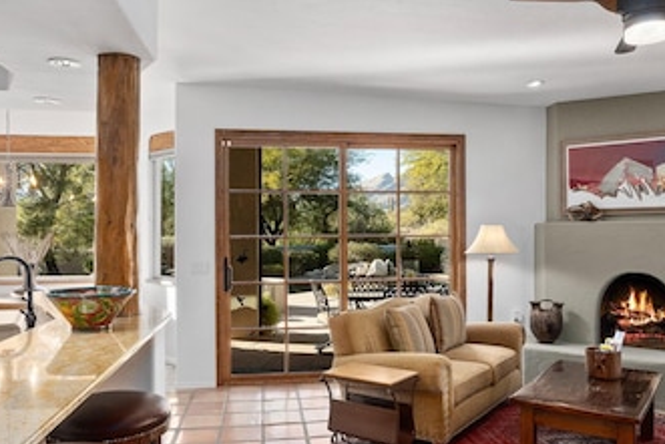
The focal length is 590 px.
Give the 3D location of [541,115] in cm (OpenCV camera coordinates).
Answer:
(209, -104, 595)

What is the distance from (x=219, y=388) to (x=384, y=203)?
2287 mm

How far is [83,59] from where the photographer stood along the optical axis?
3106 millimetres

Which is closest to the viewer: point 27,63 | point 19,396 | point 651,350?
point 19,396

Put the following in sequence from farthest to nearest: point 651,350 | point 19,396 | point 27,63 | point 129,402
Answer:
point 651,350 > point 27,63 > point 129,402 > point 19,396

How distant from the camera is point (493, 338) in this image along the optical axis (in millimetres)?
4683

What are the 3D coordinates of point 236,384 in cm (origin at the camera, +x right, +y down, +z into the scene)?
(-86, 147, 521)

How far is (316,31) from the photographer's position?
393cm

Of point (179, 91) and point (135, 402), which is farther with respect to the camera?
point (179, 91)

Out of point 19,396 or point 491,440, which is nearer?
point 19,396

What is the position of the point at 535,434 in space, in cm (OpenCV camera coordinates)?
(114, 120, 321)

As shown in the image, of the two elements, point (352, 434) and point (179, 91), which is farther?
point (179, 91)

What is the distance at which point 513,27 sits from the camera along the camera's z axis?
12.5 ft

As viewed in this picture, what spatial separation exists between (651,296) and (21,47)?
520 centimetres

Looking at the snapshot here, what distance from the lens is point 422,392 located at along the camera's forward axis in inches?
137

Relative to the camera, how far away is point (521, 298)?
5.79 meters

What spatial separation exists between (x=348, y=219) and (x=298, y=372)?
1505 mm

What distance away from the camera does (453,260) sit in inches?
227

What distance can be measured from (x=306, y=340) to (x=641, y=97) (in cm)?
378

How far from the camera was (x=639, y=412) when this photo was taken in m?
2.94

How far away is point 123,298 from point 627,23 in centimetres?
255

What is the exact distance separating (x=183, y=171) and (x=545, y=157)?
11.5ft

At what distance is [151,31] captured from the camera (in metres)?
2.98
